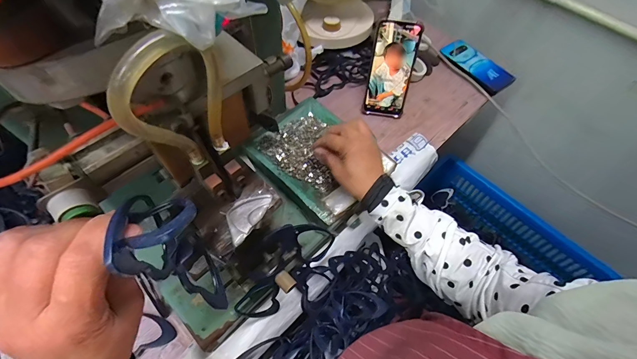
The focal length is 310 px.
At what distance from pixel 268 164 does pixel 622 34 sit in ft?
2.627

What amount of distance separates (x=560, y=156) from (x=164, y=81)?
1.136 metres

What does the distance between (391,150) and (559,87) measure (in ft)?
1.940

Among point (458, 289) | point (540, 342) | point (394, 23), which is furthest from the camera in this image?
point (394, 23)

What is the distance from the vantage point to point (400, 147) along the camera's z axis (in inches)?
22.73

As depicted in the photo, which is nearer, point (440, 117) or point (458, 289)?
point (458, 289)

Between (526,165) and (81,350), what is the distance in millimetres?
1255

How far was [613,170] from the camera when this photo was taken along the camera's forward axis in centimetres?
87.9

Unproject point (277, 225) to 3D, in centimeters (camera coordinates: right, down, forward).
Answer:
(-6.1, 6.8, 46.0)

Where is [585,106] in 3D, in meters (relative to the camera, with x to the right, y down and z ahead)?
(0.710, -0.193, 0.827)

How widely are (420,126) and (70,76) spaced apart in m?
0.566

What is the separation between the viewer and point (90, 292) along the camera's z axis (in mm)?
153

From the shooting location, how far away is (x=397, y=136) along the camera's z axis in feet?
1.943

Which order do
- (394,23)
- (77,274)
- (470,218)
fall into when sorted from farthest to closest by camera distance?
(470,218), (394,23), (77,274)

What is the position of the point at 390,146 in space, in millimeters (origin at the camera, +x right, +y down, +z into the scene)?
(134, -62, 578)

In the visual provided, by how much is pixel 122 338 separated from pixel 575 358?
0.283 meters

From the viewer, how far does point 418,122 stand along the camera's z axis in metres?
0.618

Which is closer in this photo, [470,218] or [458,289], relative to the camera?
[458,289]

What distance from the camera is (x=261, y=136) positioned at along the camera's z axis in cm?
49.6

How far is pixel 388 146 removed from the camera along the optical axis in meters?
0.577

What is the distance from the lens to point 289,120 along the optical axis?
0.512m

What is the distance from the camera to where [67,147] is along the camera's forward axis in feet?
0.605

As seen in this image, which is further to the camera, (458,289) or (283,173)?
(283,173)
